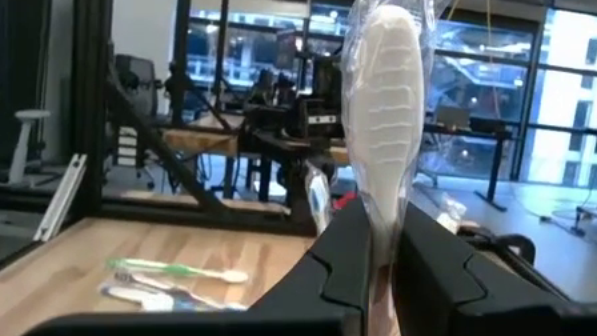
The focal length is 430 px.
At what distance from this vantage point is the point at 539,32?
4.189 m

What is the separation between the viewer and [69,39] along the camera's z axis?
3552mm

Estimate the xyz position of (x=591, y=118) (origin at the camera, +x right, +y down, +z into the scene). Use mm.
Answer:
(3139, -532, 4325)

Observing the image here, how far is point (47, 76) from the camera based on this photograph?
3.460m

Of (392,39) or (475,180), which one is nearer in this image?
(392,39)

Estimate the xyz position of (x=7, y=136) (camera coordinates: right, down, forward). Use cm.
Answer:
(-149.0, -16.6, 238.9)

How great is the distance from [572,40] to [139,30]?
4188mm

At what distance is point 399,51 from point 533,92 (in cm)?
494.6

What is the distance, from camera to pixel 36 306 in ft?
1.618

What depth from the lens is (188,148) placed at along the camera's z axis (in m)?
1.735

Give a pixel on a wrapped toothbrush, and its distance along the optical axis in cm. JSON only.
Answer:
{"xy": [385, 98], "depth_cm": 9.5}

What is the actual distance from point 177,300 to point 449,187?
422.7 cm

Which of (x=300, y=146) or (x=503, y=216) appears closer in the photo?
(x=300, y=146)

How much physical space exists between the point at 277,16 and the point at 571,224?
3322mm

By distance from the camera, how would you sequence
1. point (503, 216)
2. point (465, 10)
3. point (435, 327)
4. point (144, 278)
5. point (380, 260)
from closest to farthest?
point (435, 327) < point (380, 260) < point (144, 278) < point (503, 216) < point (465, 10)

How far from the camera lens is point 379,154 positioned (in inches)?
3.76

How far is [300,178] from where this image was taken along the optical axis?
75.2cm

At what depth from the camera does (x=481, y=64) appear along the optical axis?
4300 millimetres
